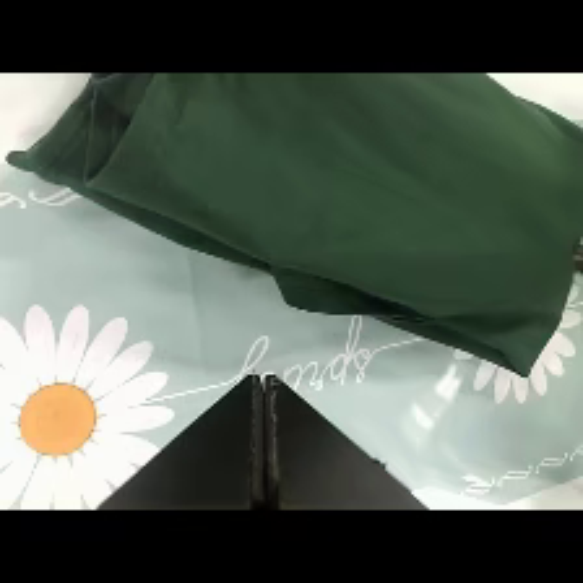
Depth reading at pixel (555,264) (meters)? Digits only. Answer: 0.421
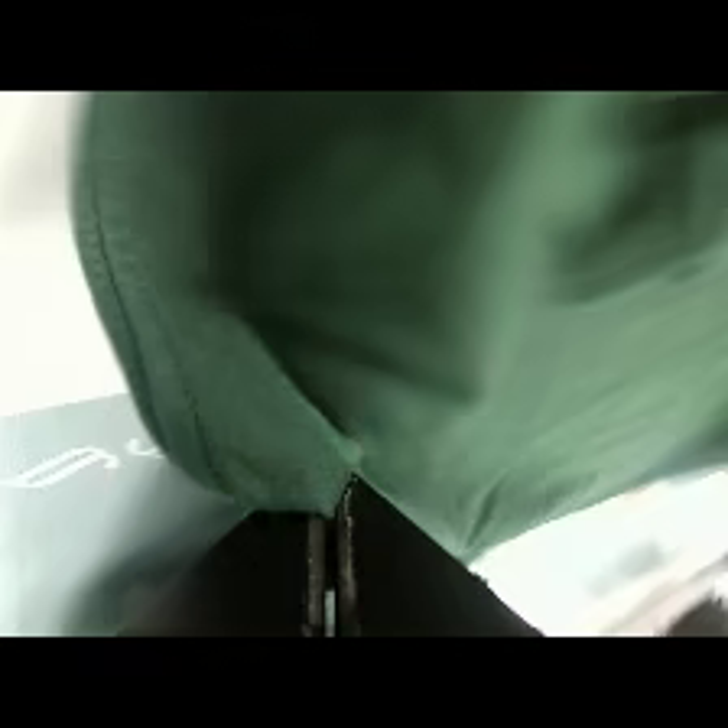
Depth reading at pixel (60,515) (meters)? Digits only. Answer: 0.226
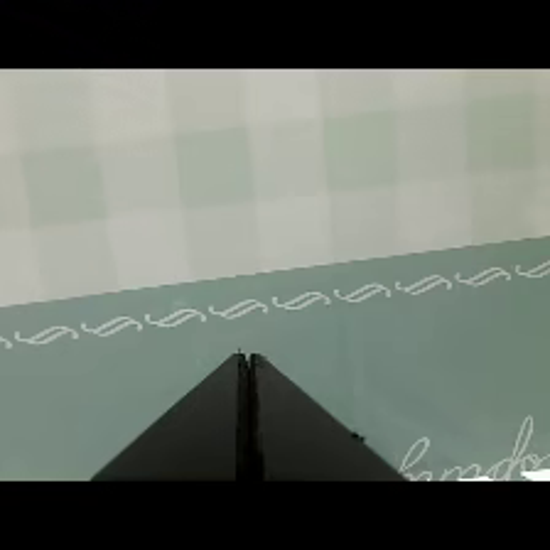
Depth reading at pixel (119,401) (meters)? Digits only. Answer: 0.326
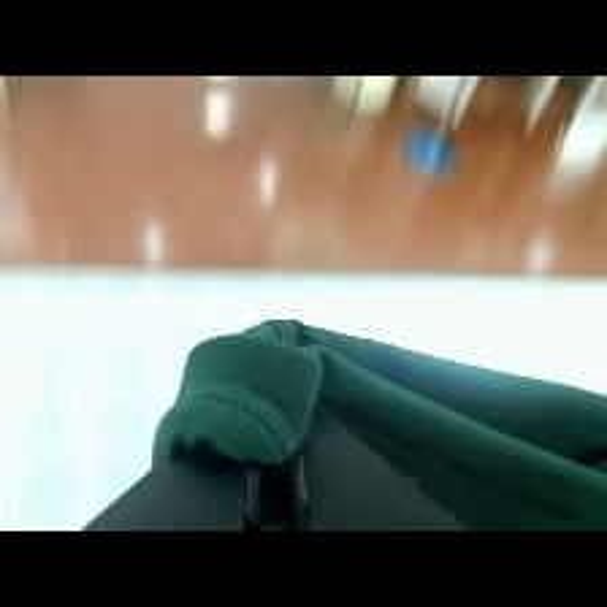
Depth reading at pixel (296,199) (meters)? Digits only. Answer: 0.848
